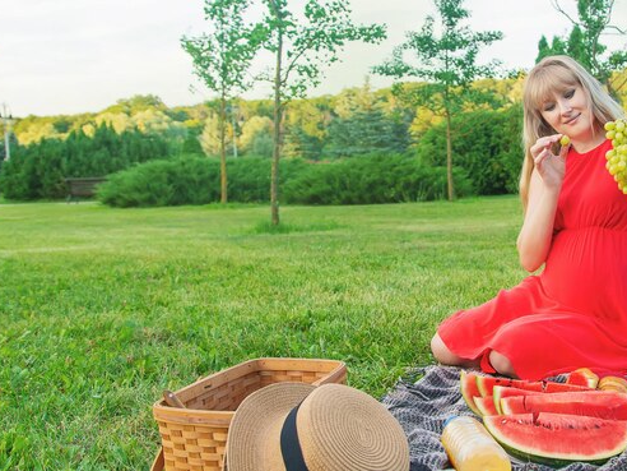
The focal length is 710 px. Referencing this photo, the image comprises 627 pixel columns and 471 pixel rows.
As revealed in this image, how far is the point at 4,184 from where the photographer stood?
1164 inches

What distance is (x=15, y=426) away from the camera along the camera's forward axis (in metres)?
2.56

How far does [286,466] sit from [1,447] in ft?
3.98

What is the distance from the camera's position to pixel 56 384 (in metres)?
3.15

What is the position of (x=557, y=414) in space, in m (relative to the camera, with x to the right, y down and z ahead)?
(0.73, 0.53, 2.13)

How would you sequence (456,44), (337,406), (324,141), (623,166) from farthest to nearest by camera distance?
(324,141)
(456,44)
(623,166)
(337,406)

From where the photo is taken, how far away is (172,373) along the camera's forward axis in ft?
10.7

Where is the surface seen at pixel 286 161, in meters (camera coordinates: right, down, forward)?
(-0.92, -2.48, 23.83)

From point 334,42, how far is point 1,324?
749 centimetres

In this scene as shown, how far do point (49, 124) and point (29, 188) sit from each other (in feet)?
65.5

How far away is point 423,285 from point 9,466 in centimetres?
368

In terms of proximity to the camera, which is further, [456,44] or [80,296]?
[456,44]

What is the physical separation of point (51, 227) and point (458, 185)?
11.4 m

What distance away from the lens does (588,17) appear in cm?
1485

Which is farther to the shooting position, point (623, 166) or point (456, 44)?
point (456, 44)

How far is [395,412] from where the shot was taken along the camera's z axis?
2592 mm

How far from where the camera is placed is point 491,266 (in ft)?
21.6

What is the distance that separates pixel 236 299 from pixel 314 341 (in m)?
1.50

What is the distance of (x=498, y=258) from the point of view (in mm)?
7144

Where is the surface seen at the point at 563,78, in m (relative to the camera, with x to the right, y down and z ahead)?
(1.04, -0.65, 2.98)

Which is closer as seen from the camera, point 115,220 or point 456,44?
point 115,220

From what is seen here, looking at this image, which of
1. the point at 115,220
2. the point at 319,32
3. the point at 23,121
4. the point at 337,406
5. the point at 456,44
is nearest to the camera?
the point at 337,406

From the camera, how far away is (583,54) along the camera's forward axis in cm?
1684
